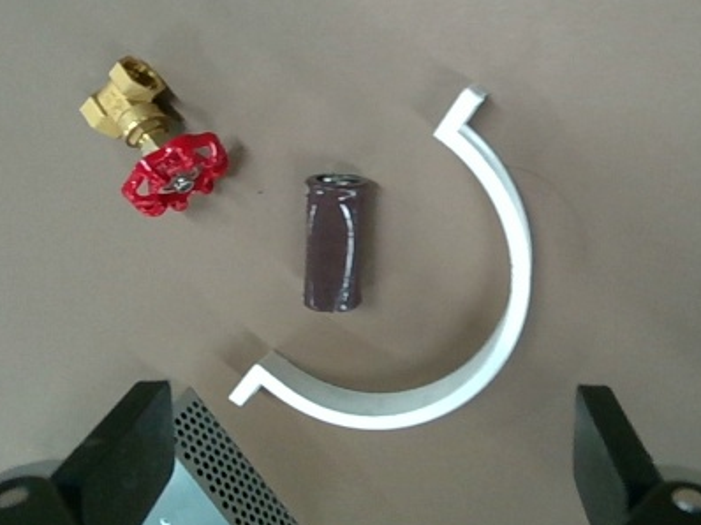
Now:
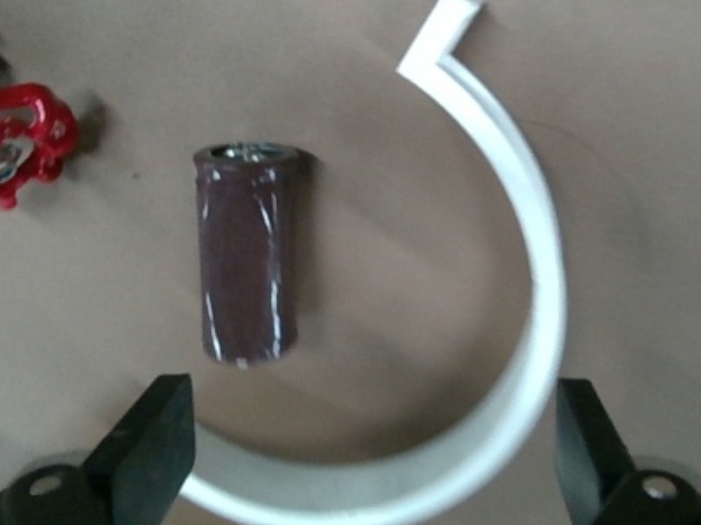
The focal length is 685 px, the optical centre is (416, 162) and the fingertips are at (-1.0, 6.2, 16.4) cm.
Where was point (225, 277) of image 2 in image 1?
[321, 257]
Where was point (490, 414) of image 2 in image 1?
[480, 358]
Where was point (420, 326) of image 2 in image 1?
[439, 298]
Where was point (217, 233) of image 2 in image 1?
[318, 229]
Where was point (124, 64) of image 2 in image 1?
[258, 121]
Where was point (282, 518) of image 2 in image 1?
[347, 418]
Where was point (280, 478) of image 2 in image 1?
[345, 397]
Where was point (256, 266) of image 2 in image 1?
[340, 252]
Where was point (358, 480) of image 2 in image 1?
[395, 399]
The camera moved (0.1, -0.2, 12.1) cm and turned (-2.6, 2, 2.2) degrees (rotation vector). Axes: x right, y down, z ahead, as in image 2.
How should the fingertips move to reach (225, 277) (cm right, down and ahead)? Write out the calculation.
In image 1: (321, 257)
Lens distortion: small
Corrected for the turn = (321, 257) rotated by (2.6, -2, -2.2) degrees = (300, 230)
Shift in x = 300 - 225 = 75 px
Pixels from centre = 300 - 416 = -116 px
Depth = (focal length * move right - pixels from centre * move ahead) / shift = (685 * 0.1 - (-116) * 12.1) / 75 = (68.5 - (-1403.6)) / 75 = 1472.1 / 75 = 19.6 cm
Right of the camera = (x - centre x) * depth / focal length = (225 - 416) * 19.6 / 685 = -5.5 cm
Down from the camera = (y - centre y) * depth / focal length = (277 - 162) * 19.6 / 685 = 3.3 cm
From the fingertips = (right, down, depth) - fingertips = (-5.5, 3.3, 19.6) - (-1.0, 6.2, 16.4) = (-4.5, -2.9, 3.2) cm
Is that point where the fingertips would close? no
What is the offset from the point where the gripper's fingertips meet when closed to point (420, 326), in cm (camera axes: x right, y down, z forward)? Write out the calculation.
In image 1: (439, 298)
Lens distortion: small
Corrected for the turn = (439, 298) rotated by (2.6, -2, -2.2) degrees = (420, 265)
Shift in y = 265 - 326 = -61 px
Pixels from centre = 265 - 162 = 103 px
Depth = (focal length * move down - pixels from centre * move ahead) / shift = (685 * (-0.2) - 103 * 12.1) / (-61) = (-137 - 1246.3) / (-61) = -1383.3 / (-61) = 22.7 cm
Right of the camera = (x - centre x) * depth / focal length = (420 - 416) * 22.7 / 685 = 0.1 cm
Down from the camera = (y - centre y) * depth / focal length = (326 - 162) * 22.7 / 685 = 5.4 cm
From the fingertips = (right, down, depth) - fingertips = (0.1, 5.4, 22.7) - (-1.0, 6.2, 16.4) = (1.1, -0.8, 6.3) cm
Is that point where the fingertips would close? no
